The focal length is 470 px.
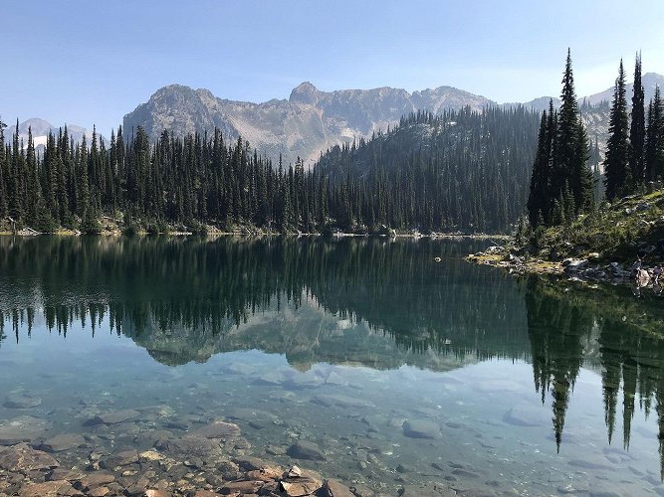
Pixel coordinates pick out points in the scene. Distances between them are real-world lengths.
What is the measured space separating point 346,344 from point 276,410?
13.0 metres

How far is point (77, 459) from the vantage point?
14866 millimetres

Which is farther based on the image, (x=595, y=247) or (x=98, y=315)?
(x=595, y=247)

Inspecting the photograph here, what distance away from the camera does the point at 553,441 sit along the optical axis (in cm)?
1711

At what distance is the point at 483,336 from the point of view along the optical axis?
1316 inches

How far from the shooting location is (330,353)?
99.1 ft

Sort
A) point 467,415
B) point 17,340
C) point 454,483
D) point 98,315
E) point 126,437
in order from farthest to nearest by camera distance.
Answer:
point 98,315
point 17,340
point 467,415
point 126,437
point 454,483

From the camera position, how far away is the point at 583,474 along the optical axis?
14.7 metres

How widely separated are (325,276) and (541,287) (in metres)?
29.1

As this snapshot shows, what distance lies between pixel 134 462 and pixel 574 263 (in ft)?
196

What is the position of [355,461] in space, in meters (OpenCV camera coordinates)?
(0.78, 7.05, 15.44)

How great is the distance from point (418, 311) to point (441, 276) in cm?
2515

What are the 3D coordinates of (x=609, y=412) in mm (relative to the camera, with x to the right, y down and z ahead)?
(11499, 6789, 19476)

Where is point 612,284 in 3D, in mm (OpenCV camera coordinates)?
(30607, 3982, 51296)

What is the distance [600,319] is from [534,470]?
25.1m

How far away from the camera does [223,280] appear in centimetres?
6127

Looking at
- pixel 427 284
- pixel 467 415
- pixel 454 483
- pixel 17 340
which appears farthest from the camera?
pixel 427 284

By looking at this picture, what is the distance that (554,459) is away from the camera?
15.7m

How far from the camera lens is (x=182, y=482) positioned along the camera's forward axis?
13.8 metres

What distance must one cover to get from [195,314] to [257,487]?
2781cm

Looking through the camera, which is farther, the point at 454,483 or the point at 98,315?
the point at 98,315

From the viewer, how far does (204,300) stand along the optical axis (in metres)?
46.4

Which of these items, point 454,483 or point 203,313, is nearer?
point 454,483
